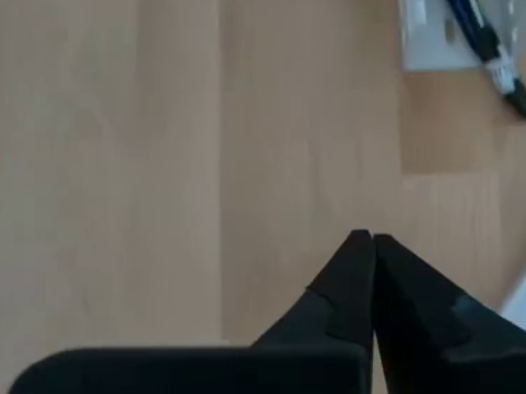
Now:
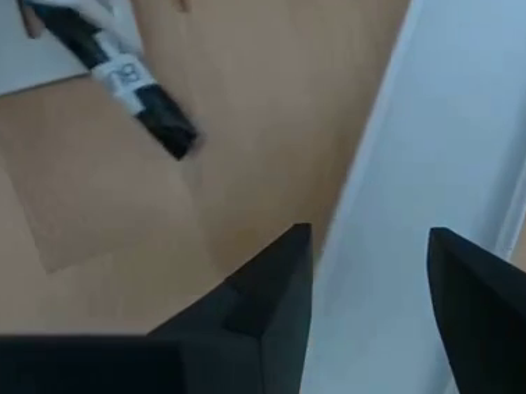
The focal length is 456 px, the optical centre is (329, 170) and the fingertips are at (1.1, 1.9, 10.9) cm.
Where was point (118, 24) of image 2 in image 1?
[513, 42]
